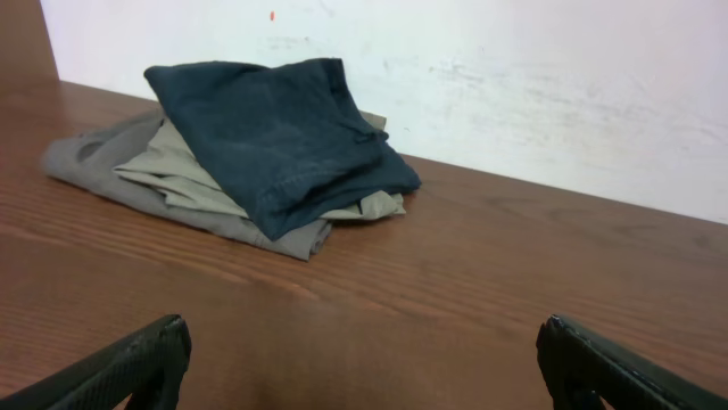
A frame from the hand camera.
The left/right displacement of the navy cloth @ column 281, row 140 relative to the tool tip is 9.5 cm left.
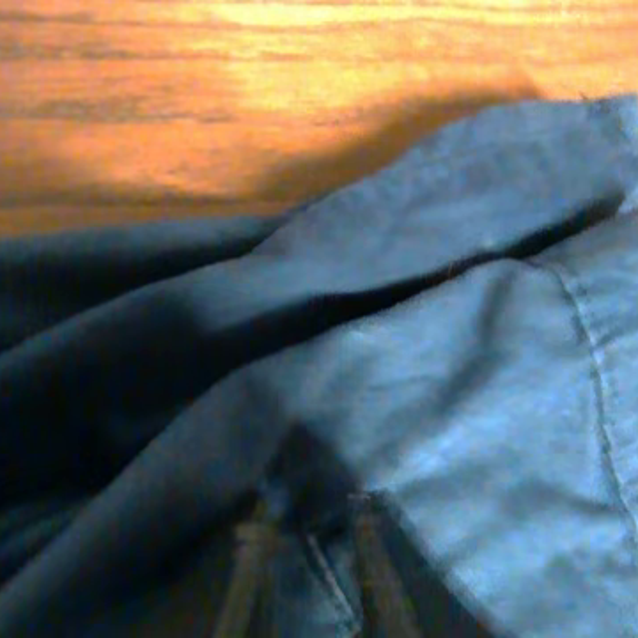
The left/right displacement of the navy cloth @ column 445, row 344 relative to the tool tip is 3.4 cm right.
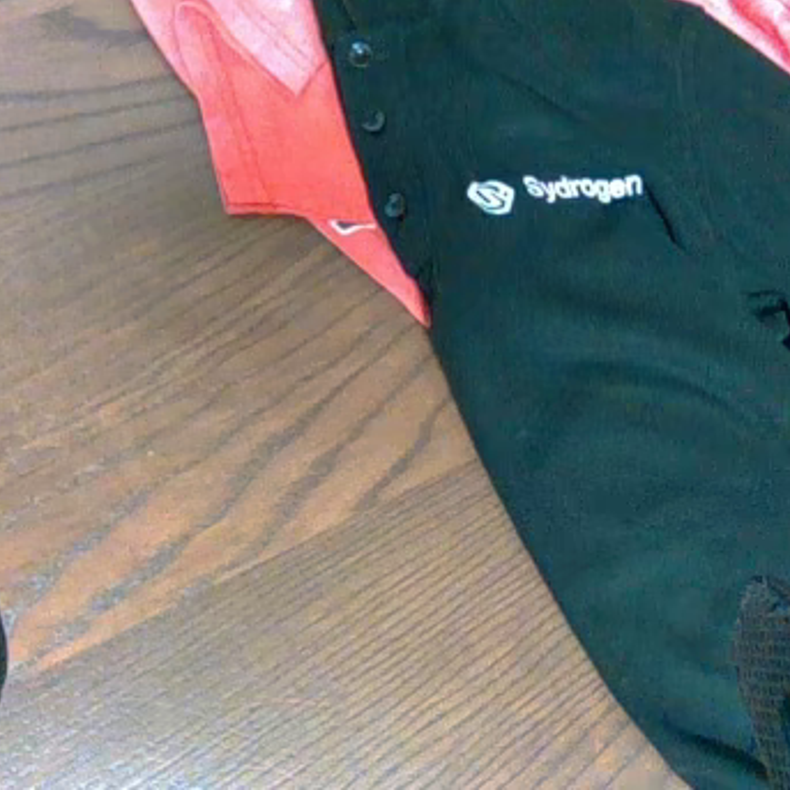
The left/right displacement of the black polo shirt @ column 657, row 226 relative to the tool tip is 13.9 cm right.
